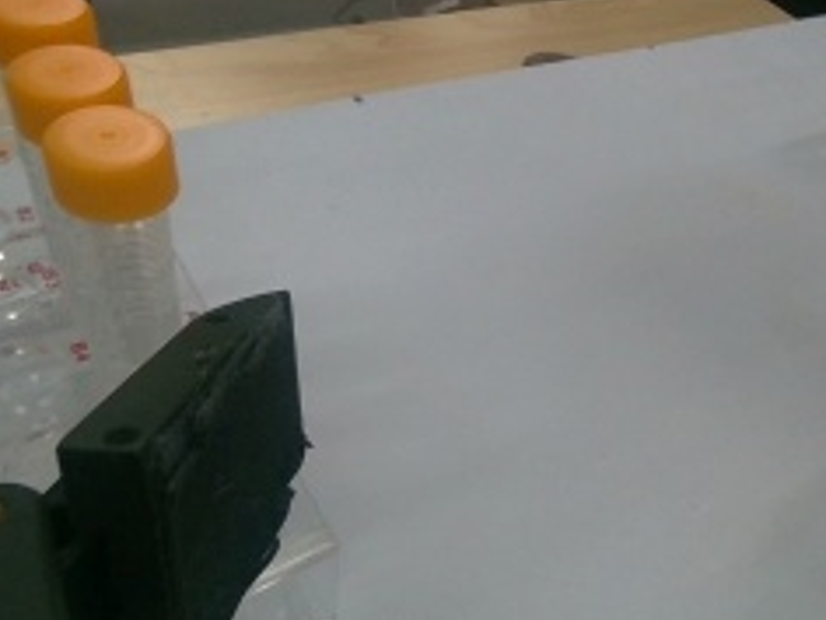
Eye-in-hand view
In this wrist photo, which way must the orange cap near (110, 145) be shifted sideways to sit at the horizontal centre? Answer: Right.
With an aperture of 30 mm, is the gripper wide enough for the orange cap near (110, 145)? Return a boolean. Answer: True
